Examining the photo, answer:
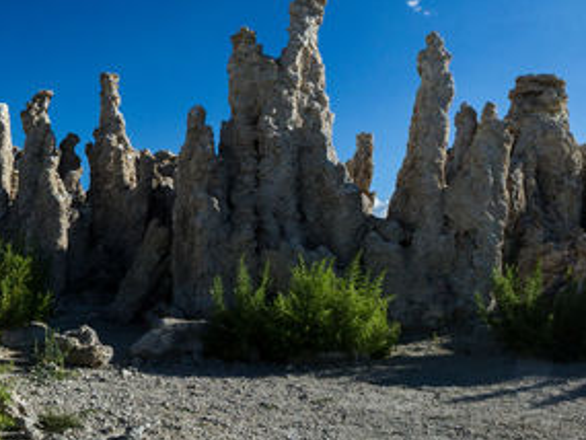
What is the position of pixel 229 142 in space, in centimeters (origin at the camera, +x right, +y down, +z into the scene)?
(-139, -167, 1609)

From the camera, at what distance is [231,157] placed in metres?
15.9

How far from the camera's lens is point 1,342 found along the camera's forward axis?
12.2 metres

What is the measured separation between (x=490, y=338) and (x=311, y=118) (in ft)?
19.7

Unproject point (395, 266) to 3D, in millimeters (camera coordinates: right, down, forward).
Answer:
(2020, 912, 14753)

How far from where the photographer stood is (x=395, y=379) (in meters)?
10.8

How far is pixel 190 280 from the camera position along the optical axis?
14908mm

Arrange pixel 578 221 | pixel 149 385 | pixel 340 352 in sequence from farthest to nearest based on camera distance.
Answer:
pixel 578 221 → pixel 340 352 → pixel 149 385

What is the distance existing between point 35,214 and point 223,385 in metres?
9.24

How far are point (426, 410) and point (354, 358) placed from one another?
2.74 meters

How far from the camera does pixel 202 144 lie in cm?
1525

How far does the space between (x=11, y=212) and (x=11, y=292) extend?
632 cm

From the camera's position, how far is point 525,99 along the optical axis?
1905 cm

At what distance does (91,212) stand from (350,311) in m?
9.95

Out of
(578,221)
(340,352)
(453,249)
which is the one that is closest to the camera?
(340,352)

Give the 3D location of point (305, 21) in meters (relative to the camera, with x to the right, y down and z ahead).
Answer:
(0.26, -4.38, 16.49)

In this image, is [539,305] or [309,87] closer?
[539,305]

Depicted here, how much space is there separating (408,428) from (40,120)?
14006mm

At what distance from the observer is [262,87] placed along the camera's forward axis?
15.9m

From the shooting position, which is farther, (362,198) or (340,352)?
(362,198)

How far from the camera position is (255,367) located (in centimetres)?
1141

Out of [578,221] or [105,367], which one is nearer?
[105,367]

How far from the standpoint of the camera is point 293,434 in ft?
25.5
